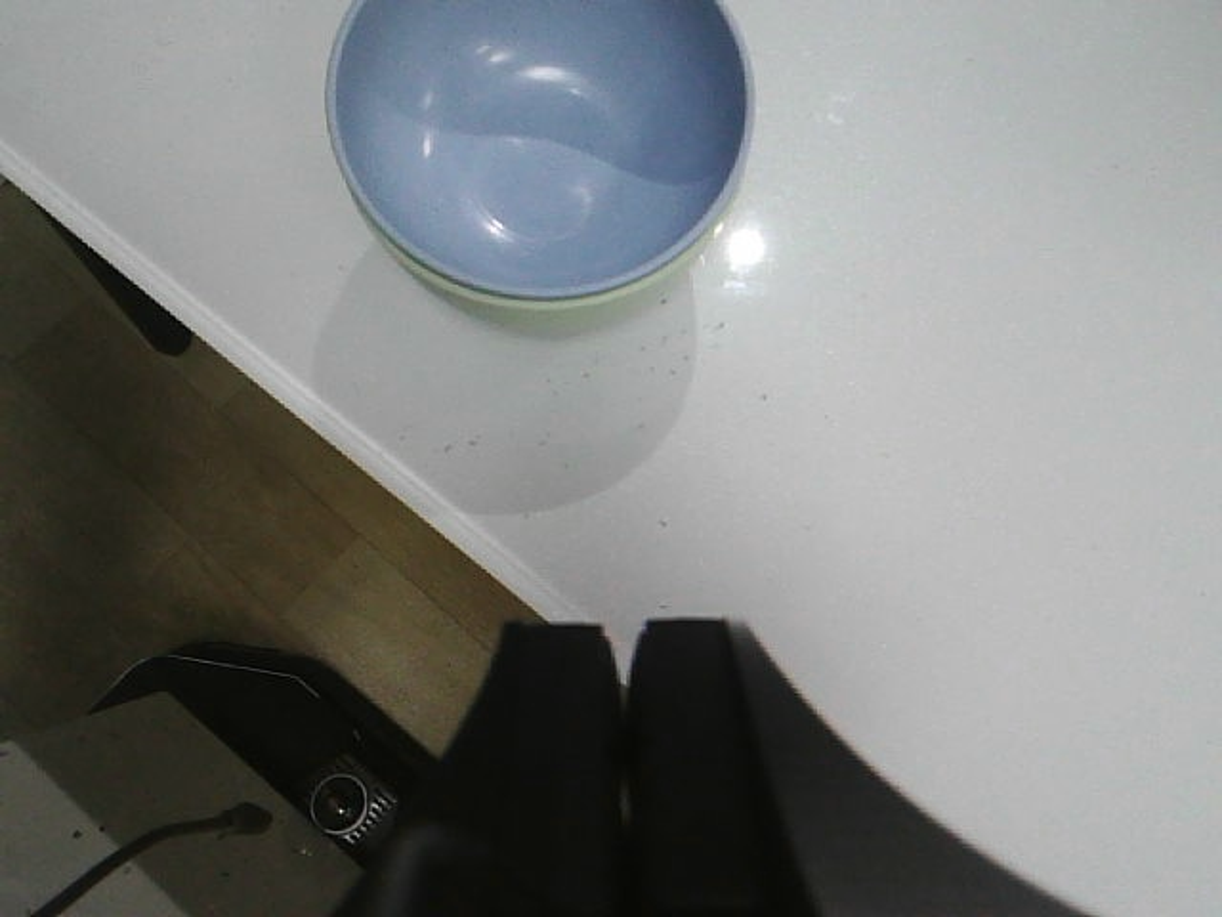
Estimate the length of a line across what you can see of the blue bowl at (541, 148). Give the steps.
Real size ≈ 12.9 cm
Edges: (335, 151), (743, 151)
Size in the image = 743 − 335 = 408 px
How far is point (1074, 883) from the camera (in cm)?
28.8
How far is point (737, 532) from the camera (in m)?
0.326
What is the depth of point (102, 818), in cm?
64.4
